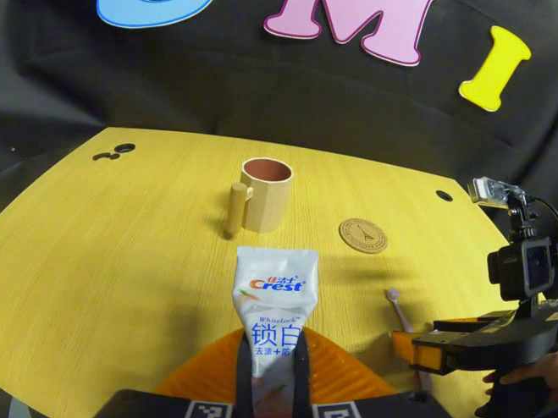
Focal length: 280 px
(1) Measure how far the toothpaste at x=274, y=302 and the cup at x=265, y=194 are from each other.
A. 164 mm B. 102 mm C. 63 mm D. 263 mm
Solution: D.
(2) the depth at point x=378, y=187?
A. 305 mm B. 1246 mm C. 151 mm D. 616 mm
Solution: D.
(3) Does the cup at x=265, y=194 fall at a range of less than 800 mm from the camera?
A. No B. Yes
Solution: B.
